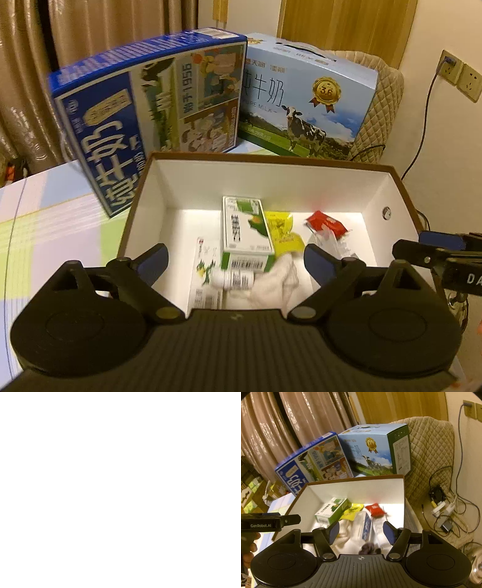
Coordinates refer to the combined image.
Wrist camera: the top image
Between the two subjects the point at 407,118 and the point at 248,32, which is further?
the point at 407,118

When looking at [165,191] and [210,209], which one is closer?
[165,191]

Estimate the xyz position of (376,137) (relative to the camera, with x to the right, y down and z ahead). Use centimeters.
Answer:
(46.3, -19.8, 67.3)

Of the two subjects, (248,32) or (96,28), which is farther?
(96,28)

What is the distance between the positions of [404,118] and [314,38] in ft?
1.52

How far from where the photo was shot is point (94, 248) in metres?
0.30

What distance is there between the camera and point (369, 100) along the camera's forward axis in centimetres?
28.6

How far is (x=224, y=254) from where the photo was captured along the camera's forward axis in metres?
0.24

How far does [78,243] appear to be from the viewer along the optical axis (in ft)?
0.97

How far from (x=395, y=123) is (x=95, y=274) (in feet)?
2.98

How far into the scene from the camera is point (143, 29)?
2.891 feet

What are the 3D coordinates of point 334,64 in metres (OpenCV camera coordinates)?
(0.154, -0.213, 0.310)

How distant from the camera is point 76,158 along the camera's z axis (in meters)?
0.23

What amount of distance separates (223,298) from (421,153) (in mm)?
780

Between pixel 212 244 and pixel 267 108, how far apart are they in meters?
0.26

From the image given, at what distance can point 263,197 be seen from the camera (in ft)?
1.10

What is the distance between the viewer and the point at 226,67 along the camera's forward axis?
0.999 ft
